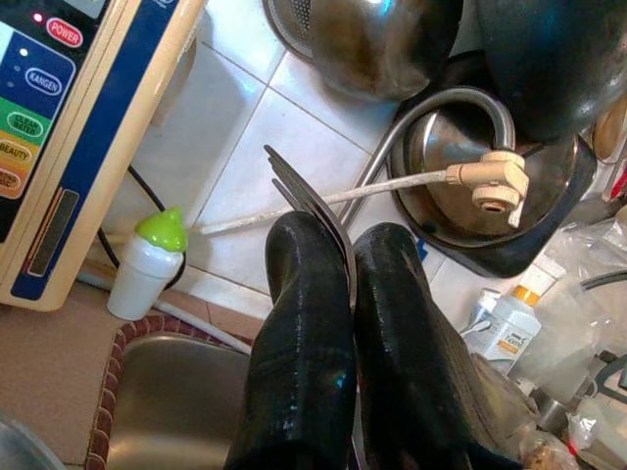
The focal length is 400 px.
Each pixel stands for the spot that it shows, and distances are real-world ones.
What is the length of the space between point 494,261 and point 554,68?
31.7cm

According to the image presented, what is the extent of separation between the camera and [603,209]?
69.9 cm

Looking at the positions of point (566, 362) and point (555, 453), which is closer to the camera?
point (555, 453)

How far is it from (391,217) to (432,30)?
26.8 centimetres

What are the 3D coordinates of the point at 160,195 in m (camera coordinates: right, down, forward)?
(-0.176, -0.047, 0.451)

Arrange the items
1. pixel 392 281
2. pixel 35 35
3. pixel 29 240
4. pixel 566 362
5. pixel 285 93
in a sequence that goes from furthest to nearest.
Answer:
pixel 566 362 → pixel 285 93 → pixel 29 240 → pixel 35 35 → pixel 392 281

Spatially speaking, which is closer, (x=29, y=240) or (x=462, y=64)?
(x=29, y=240)

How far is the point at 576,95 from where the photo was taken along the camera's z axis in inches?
16.37

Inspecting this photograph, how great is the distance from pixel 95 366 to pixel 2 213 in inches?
5.10

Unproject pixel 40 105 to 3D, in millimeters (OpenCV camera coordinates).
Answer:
(-172, -83, 247)

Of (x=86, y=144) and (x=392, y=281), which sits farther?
(x=86, y=144)

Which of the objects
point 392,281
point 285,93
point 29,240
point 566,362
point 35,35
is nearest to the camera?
point 392,281

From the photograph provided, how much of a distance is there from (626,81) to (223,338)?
52.8cm

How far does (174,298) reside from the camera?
0.47 meters

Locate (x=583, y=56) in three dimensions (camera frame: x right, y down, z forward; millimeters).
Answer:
(268, -180, 389)

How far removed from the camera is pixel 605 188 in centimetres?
70.1

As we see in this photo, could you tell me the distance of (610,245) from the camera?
0.69 metres

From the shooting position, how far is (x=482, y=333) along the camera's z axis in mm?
631

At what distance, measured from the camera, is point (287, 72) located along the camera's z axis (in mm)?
467

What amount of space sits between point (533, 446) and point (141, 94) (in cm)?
59.5

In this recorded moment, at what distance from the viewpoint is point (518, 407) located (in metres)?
0.54

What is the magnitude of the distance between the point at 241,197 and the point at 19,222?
0.839ft

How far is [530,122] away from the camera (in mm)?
442
